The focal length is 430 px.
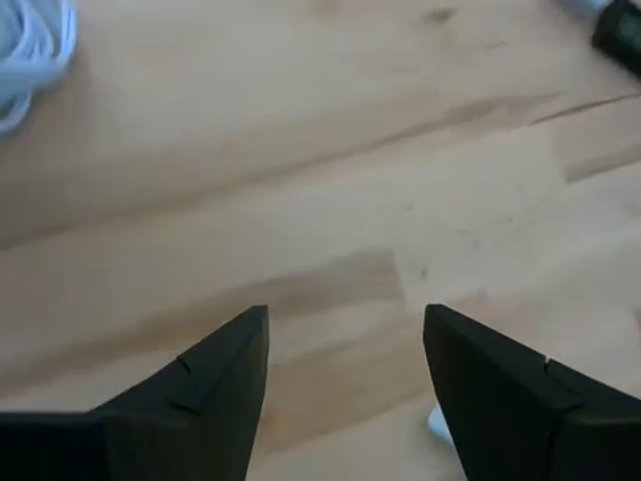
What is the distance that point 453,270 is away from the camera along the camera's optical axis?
249mm

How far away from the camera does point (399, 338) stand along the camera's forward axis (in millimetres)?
237

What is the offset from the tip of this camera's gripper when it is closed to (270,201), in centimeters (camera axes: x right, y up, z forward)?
(-3.5, 4.1, 12.4)

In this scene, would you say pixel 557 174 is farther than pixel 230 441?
Yes

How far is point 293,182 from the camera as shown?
23.7 cm

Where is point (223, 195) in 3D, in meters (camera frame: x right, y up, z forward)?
(-0.052, 0.024, 0.229)

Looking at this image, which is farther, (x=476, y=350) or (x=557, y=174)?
(x=557, y=174)

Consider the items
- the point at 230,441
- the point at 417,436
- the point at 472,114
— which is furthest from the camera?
the point at 472,114

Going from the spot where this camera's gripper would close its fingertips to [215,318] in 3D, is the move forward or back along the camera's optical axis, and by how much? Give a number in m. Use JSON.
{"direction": "forward", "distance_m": 0.111}

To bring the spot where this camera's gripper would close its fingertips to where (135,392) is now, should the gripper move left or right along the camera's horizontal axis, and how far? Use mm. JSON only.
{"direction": "left", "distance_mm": 35}

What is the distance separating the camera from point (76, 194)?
21.5cm

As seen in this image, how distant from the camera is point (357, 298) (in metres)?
0.236

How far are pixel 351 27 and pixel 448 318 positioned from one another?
0.215 metres

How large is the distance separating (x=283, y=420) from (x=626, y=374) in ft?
0.686

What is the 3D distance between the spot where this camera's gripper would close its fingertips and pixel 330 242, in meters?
0.129

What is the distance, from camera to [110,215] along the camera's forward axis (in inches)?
8.53

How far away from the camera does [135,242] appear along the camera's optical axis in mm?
217

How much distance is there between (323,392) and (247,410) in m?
0.152

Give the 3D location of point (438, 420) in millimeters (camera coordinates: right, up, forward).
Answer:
(64, -97, 233)

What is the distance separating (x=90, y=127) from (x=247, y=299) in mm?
121

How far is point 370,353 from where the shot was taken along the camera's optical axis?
233 mm

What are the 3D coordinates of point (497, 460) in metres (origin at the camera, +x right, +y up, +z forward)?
(0.030, -0.038, 0.074)

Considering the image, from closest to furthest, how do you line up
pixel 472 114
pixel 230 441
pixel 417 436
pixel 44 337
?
pixel 230 441, pixel 44 337, pixel 417 436, pixel 472 114

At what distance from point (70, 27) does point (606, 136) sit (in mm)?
322

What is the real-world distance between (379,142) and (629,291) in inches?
7.20

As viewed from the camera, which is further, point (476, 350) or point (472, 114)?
point (472, 114)

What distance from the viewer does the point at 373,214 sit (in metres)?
0.244
